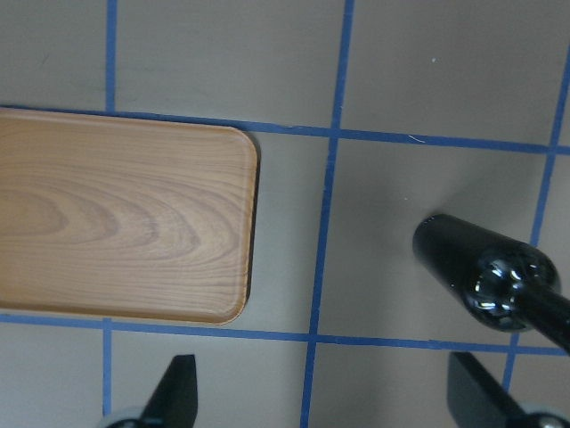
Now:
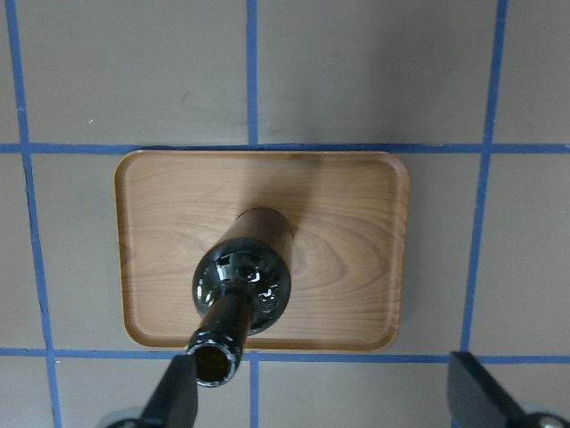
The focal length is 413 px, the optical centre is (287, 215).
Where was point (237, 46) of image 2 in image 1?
[96, 15]
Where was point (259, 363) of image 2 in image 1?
[112, 332]
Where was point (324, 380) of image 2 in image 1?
[176, 352]
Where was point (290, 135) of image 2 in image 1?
[146, 104]
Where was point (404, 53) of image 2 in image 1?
[257, 35]
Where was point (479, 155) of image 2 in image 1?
[328, 139]
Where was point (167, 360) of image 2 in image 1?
[16, 324]
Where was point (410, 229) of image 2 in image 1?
[261, 206]
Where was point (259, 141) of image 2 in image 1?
[116, 108]
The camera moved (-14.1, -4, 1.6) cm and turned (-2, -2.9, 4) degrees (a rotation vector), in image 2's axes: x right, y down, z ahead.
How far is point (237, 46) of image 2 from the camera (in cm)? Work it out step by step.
Match in image 1: (96, 15)
Lens distortion: small
With the camera's turn undone = (96, 15) rotated by (2, 2.9, -4) degrees = (104, 15)
Disparity in x = 104 - 237 = -133 px
Pixels from centre = 104 - 287 = -183 px
Depth = (focal length × move right - pixels from centre × move ahead) / disparity = (413 × (-14.1) - (-183) × 1.6) / (-133) = (-5823.3 - (-292.8)) / (-133) = -5530.5 / (-133) = 41.6 cm
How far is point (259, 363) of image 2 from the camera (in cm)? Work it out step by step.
Match in image 1: (112, 332)
Lens distortion: small
With the camera's turn undone = (112, 332) rotated by (2, 2.9, -4) degrees = (145, 325)
Disparity in x = 145 - 259 = -114 px
Pixels from centre = 145 - 287 = -142 px
Depth = (focal length × move right - pixels from centre × move ahead) / disparity = (413 × (-14.1) - (-142) × 1.6) / (-114) = (-5823.3 - (-227.2)) / (-114) = -5596.1 / (-114) = 49.1 cm
